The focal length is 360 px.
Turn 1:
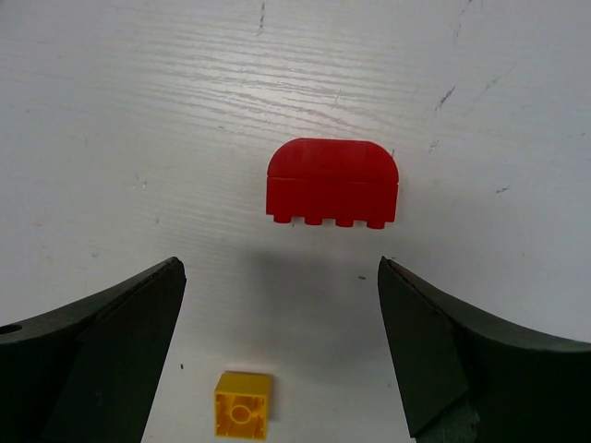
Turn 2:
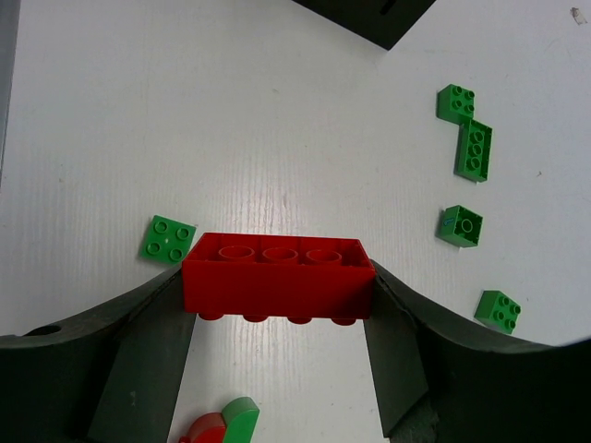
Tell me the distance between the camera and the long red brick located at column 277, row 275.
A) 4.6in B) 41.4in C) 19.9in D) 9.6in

A

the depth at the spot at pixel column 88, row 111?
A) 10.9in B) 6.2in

A

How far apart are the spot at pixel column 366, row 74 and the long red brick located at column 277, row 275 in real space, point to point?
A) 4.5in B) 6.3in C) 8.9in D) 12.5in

D

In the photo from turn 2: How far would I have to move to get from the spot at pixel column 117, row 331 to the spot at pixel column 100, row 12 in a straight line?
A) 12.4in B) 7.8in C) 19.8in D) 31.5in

A

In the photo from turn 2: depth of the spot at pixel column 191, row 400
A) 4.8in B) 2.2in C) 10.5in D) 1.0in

C

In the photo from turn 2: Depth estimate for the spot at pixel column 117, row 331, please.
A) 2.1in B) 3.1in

B

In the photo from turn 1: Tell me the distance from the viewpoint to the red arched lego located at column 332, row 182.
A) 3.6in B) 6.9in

B

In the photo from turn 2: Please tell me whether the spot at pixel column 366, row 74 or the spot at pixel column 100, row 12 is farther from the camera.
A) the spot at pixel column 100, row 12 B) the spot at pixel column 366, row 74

B

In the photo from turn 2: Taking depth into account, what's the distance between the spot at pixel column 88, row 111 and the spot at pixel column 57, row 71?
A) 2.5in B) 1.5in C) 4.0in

B

